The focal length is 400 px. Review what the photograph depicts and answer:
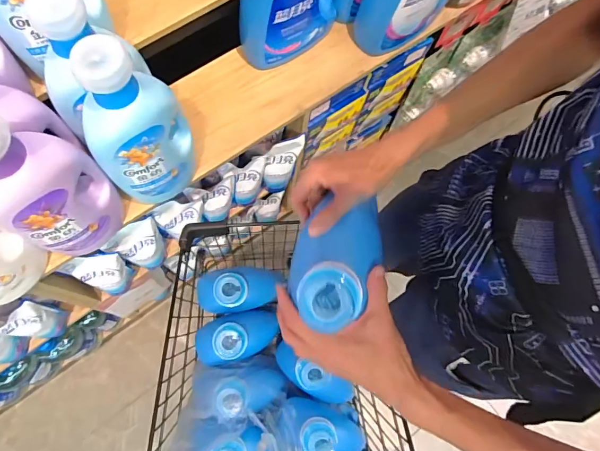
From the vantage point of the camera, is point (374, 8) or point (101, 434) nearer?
point (374, 8)

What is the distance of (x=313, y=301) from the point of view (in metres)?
0.353

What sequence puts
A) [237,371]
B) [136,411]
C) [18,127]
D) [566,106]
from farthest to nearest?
[136,411], [237,371], [18,127], [566,106]

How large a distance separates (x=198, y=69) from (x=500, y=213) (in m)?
0.626

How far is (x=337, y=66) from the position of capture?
2.647 feet

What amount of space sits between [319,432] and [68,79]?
0.641m

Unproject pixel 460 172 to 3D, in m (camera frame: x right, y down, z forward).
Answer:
(0.187, -0.063, 0.483)

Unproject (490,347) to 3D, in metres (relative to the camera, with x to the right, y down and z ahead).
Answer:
(0.200, 0.128, 0.436)

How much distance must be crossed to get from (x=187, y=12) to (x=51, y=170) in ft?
1.237

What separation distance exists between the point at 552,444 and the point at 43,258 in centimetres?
70.2

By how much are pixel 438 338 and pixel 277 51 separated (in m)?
0.567

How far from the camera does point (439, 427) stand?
14.39 inches

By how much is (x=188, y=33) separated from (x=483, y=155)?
53.5cm

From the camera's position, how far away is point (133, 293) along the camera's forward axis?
1023 millimetres

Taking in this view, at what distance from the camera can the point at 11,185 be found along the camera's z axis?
0.443 m

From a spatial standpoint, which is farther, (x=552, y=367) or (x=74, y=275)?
(x=74, y=275)

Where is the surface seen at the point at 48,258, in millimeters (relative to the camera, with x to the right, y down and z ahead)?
(-425, 55, 632)

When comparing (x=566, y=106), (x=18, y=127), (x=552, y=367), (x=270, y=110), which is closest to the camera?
(x=566, y=106)

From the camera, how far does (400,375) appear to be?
0.370 meters

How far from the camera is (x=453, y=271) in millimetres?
442

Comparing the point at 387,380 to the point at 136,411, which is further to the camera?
the point at 136,411

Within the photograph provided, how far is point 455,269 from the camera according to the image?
0.439 m

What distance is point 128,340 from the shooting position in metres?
1.261
